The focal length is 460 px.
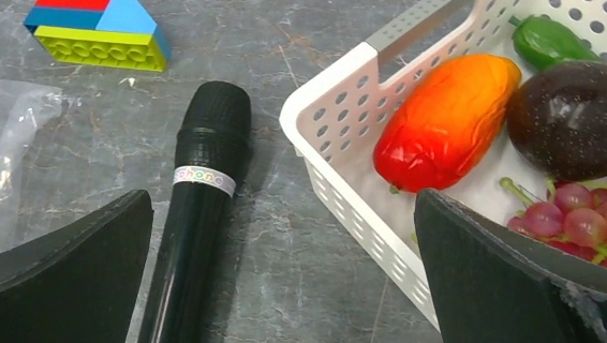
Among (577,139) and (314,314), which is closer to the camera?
(577,139)

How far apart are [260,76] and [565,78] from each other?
0.637 feet

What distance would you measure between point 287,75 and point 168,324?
7.31 inches

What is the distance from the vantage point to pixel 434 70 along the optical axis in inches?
10.79

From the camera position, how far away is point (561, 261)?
9.0cm

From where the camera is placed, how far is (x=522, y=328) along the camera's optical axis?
0.279 ft

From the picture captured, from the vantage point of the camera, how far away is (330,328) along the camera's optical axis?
0.845 feet

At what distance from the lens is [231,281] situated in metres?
0.273

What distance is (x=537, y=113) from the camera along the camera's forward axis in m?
0.241

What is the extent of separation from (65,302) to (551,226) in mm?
223

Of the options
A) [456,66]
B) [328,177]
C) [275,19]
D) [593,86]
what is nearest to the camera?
[328,177]

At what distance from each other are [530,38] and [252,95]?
186mm

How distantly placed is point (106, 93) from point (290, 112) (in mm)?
190

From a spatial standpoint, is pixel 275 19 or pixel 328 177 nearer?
pixel 328 177

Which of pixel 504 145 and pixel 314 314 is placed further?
pixel 504 145

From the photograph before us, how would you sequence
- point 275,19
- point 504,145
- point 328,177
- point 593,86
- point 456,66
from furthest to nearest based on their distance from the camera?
point 275,19 → point 504,145 → point 456,66 → point 593,86 → point 328,177

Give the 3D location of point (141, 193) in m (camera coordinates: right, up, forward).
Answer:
(-0.049, -0.007, 0.139)

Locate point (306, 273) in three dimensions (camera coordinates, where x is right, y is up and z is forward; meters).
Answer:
(0.001, -0.059, 0.271)

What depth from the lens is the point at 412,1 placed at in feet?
1.165

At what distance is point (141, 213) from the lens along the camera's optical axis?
5.35 inches

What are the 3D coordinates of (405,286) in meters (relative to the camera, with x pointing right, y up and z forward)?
(0.052, -0.059, 0.244)

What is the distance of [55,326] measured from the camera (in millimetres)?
88

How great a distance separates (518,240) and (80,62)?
35.4 centimetres
